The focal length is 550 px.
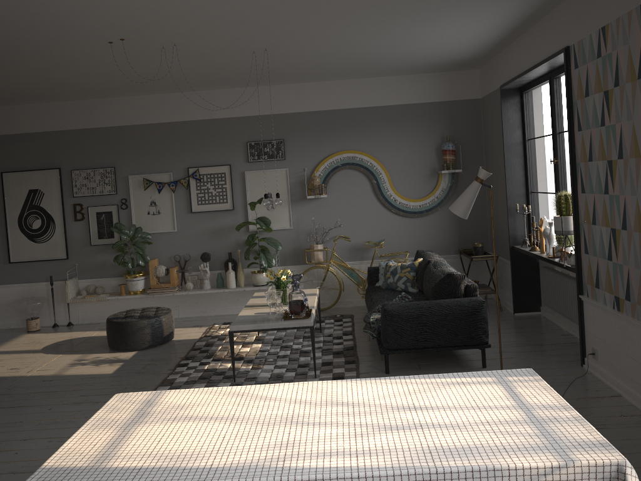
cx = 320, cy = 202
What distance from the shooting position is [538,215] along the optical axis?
6.30 meters

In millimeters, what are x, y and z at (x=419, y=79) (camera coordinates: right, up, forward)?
(1300, 1608, 7258)

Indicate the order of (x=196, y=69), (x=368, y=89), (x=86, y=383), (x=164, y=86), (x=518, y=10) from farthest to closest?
(x=368, y=89) → (x=164, y=86) → (x=196, y=69) → (x=86, y=383) → (x=518, y=10)

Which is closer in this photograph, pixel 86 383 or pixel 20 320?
pixel 86 383

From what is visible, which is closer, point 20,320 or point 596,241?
point 596,241

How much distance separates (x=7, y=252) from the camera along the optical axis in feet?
24.7

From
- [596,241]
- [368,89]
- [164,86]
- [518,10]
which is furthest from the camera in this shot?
[368,89]

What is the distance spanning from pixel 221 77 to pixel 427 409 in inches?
207

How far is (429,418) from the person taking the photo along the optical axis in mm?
2012

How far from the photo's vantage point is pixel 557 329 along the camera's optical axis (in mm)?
5661

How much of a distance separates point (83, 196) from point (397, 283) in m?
4.35

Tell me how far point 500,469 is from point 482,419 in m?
0.32

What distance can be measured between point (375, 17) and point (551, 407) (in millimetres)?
3449

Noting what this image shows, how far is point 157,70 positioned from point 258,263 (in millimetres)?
2833

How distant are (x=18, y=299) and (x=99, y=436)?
6408mm

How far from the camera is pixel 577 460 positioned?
5.41 ft

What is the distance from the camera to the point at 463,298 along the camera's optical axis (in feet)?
15.6

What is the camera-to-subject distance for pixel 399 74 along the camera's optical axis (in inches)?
284

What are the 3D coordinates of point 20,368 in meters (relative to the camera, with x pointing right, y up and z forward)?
(-3.06, -1.69, 5.65)

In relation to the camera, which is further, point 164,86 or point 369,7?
point 164,86

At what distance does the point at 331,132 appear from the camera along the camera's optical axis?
7319 mm

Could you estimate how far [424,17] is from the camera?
4.69 meters

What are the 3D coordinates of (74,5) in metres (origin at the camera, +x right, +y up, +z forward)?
(-1.69, 1.35, 3.79)
